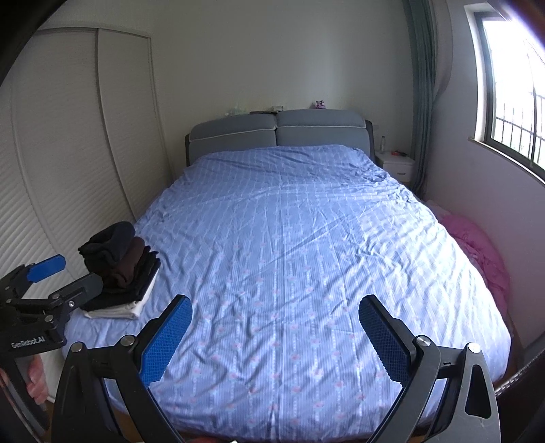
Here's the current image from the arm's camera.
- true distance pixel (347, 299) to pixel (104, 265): 75.8 cm.
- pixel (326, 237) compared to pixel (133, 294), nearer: Pixel (133, 294).
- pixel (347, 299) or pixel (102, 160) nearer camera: Pixel (347, 299).
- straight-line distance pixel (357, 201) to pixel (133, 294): 106.7 cm.
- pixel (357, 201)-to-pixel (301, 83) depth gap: 73.0 cm.
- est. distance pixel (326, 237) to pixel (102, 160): 181.6 cm.
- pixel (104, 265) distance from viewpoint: 48.9 cm.
